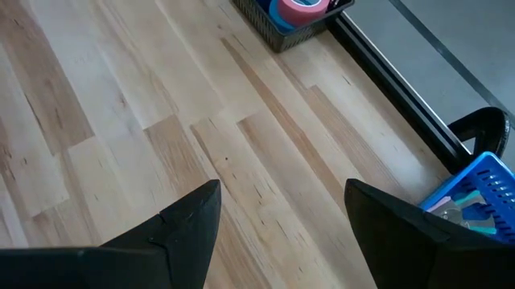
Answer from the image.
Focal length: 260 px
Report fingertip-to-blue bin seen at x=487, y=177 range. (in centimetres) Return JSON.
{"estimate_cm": 26.9}
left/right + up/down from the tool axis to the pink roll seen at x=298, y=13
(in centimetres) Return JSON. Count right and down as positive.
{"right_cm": 3.1, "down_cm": -9.3}
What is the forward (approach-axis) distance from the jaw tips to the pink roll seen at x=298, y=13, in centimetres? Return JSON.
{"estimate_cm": 24.1}
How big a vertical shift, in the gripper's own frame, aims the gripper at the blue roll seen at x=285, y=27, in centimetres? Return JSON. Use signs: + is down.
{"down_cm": -7.8}
